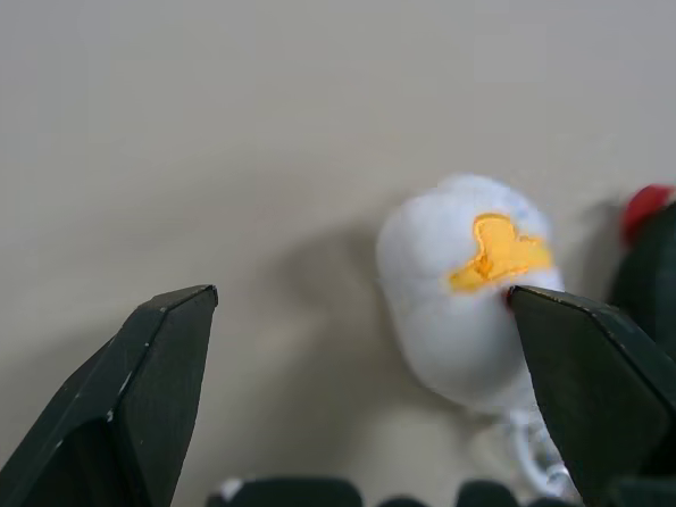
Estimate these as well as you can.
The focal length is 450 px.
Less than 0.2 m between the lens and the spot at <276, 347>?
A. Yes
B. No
A
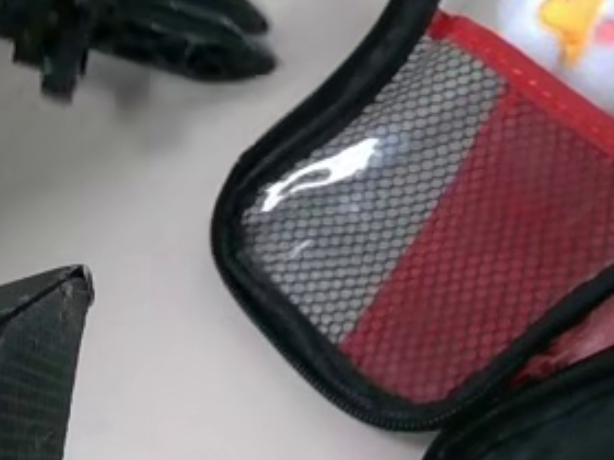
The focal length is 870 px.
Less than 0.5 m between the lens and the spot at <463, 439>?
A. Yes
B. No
A
